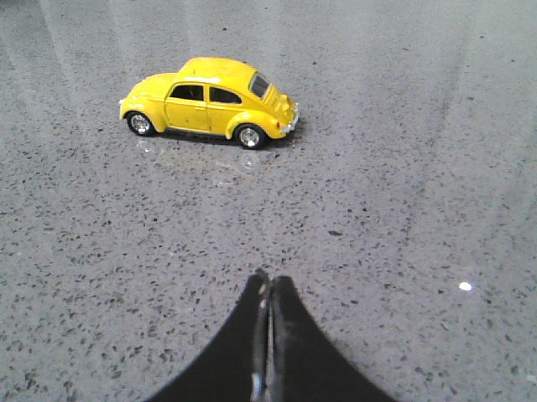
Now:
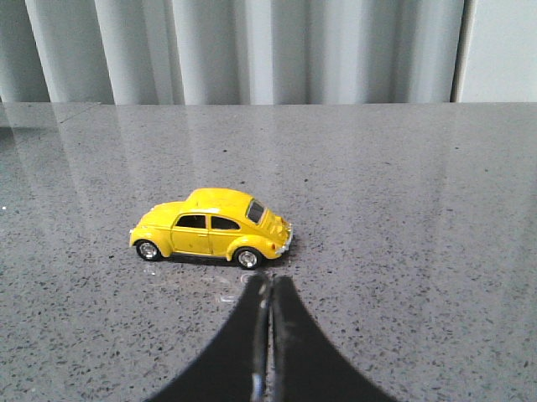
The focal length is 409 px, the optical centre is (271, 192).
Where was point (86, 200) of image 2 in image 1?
[70, 73]
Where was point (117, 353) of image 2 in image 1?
[108, 222]
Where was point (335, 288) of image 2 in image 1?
[342, 170]
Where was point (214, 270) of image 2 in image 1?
[212, 148]
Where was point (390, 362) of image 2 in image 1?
[398, 241]
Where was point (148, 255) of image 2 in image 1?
[141, 129]
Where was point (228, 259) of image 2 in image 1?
[228, 137]
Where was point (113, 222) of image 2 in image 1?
[102, 96]
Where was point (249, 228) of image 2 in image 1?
[252, 102]
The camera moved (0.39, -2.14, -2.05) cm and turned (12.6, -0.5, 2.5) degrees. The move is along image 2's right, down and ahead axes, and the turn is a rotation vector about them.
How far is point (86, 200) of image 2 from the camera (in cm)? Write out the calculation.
In image 1: (70, 73)
Lens distortion: small
Corrected for the turn = (70, 73) rotated by (-12.6, 0.5, -2.5) degrees = (79, 175)
Disparity in y = 175 − 200 = -25 px
Pixels from centre = 175 − 192 = -17 px
Depth = (focal length × move down − pixels from centre × move ahead) / disparity = (409 × (-2.14) − (-17) × (-2.05)) / (-25) = (-875.26 − 34.85) / (-25) = -910.11 / (-25) = 36.4 cm
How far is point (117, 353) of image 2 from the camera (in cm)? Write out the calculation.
In image 1: (108, 222)
Lens distortion: small
Corrected for the turn = (108, 222) rotated by (-12.6, 0.5, -2.5) degrees = (109, 323)
Disparity in y = 323 − 353 = -30 px
Pixels from centre = 323 − 192 = 131 px
Depth = (focal length × move down − pixels from centre × move ahead) / disparity = (409 × (-2.14) − 131 × (-2.05)) / (-30) = (-875.26 − (-268.55)) / (-30) = -606.71 / (-30) = 20.2 cm
